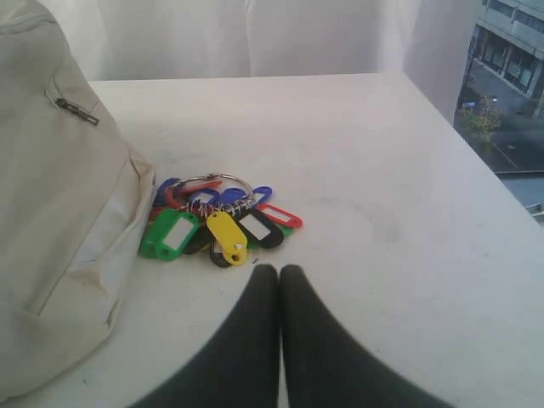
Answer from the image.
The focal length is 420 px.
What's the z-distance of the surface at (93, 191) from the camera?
14.2 in
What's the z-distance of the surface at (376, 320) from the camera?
12.3 in
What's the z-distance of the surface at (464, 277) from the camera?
13.6 in
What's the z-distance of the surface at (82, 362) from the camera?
11.3 in
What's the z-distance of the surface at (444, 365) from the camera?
11.1 in
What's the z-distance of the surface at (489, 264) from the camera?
14.1 in
